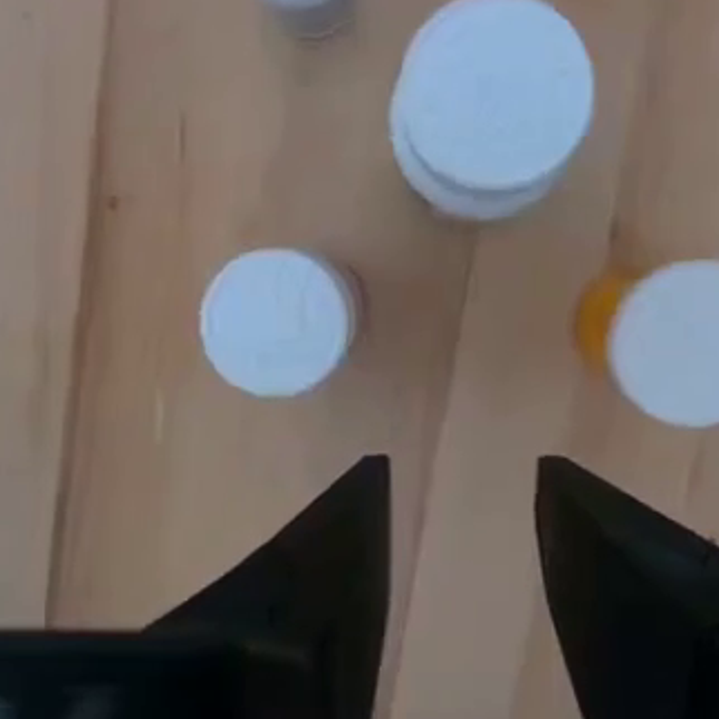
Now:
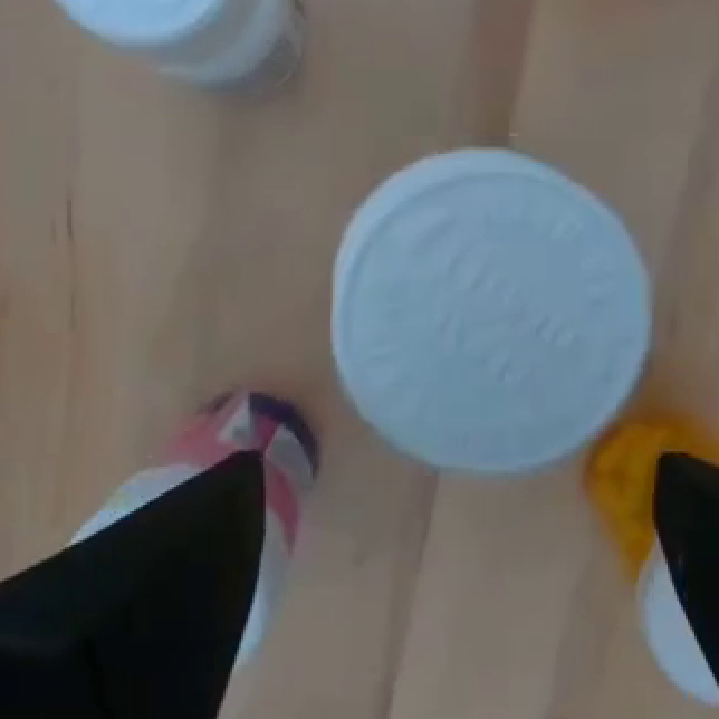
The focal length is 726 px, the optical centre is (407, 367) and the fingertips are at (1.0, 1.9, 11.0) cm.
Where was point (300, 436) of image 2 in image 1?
[358, 282]
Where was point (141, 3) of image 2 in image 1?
out of view
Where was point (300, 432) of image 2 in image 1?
[357, 279]
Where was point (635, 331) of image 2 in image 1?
[584, 106]
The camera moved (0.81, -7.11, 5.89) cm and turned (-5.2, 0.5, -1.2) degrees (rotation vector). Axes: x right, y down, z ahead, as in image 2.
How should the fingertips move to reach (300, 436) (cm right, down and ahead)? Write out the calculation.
Match in image 1: (358, 282)
Lens distortion: small
Corrected for the turn = (358, 282) rotated by (5.2, -0.5, 1.2) degrees = (353, 213)
Disparity in y = 213 - 436 = -223 px
Pixels from centre = 213 - 367 = -154 px
Depth = (focal length * move down - pixels from centre * move ahead) / disparity = (726 * (-7.11) - (-154) * 5.89) / (-223) = (-5161.86 - (-907.06)) / (-223) = -4254.8 / (-223) = 19.1 cm
Right of the camera = (x - centre x) * depth / focal length = (300 - 407) * 19.1 / 726 = -2.8 cm
Down from the camera = (y - centre y) * depth / focal length = (436 - 367) * 19.1 / 726 = 1.8 cm
Offset = (right, down, depth) - fingertips = (-2.8, 1.8, 19.1) - (1.0, 1.9, 11.0) = (-3.8, -0.1, 8.1) cm
Between the fingers? no
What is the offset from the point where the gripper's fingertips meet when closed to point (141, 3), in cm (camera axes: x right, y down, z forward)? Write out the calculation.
Match in image 1: out of view, so can't triangulate
Estimated depth: about 11.5 cm
Right of the camera = (x - centre x) * depth / focal length = (141 - 407) * 11.5 / 726 = -4.2 cm
Down from the camera = (y - centre y) * depth / focal length = (3 - 367) * 11.5 / 726 = -5.8 cm
Offset = (right, down, depth) - fingertips = (-4.2, -5.8, 11.5) - (1.0, 1.9, 11.0) = (-5.2, -7.7, 0.5) cm
Between the fingers? no
